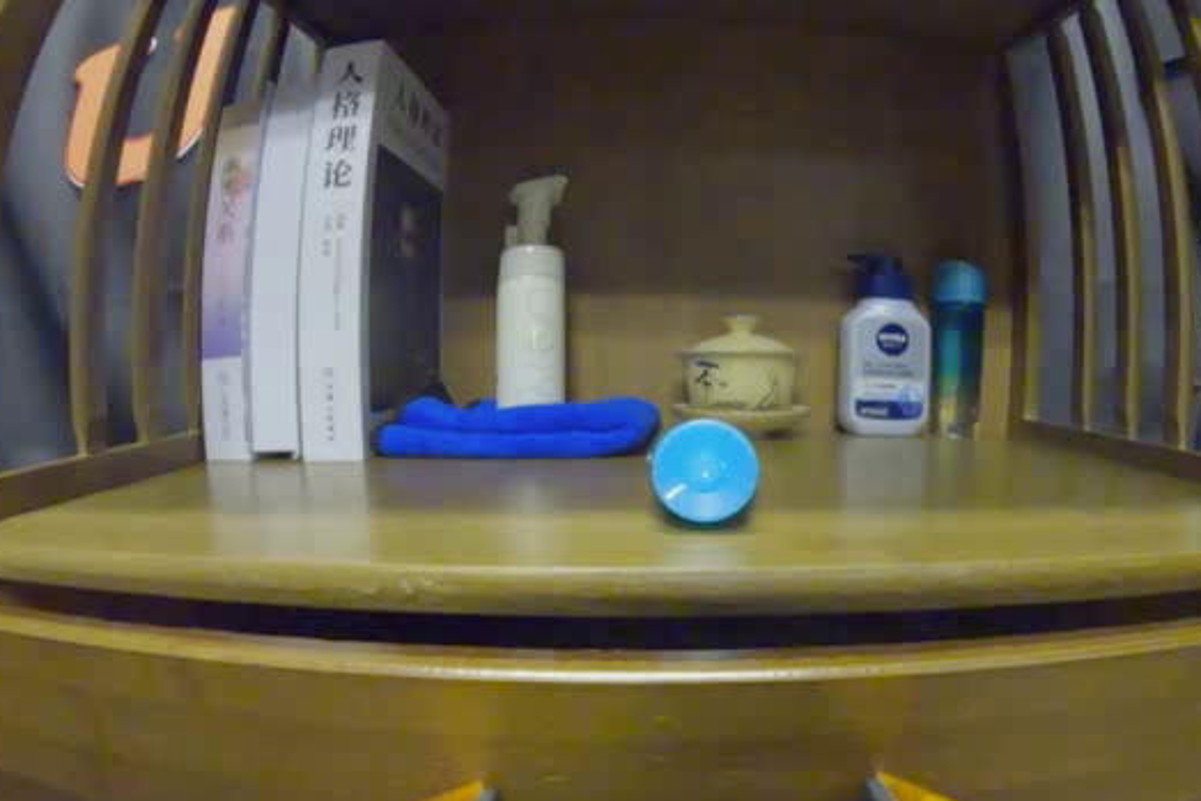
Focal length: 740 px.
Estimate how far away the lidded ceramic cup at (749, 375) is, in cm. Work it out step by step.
Actual size: about 7.4 cm
Edges: (680, 372), (797, 378)
Size in pixels = sqrt((797 - 680)^2 + (378 - 372)^2) = 117 px
Depth = focal length * actual size / size in pixels = 740 * 7.4 / 117 = 46.8 cm
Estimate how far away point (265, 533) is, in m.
0.188
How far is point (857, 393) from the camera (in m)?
0.481
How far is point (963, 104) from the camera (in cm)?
48.9
